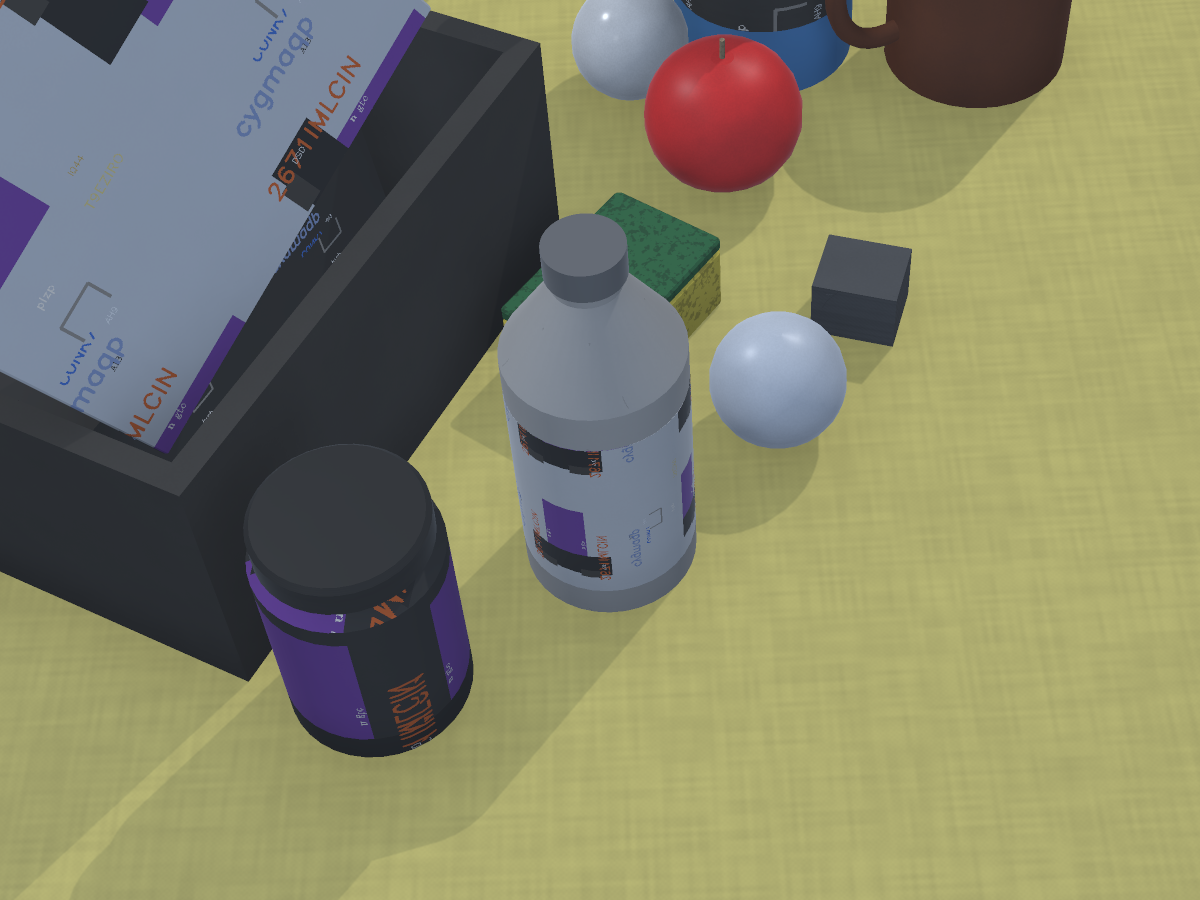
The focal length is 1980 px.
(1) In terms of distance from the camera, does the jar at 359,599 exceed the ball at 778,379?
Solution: No.
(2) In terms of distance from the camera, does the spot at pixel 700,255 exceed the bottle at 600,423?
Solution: Yes.
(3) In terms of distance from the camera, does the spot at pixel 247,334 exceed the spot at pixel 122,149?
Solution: Yes.
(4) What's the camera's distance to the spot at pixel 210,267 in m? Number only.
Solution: 0.709
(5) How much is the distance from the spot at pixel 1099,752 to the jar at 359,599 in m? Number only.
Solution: 0.281
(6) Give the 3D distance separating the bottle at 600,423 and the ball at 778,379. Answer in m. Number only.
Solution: 0.121
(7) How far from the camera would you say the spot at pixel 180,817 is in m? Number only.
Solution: 0.738
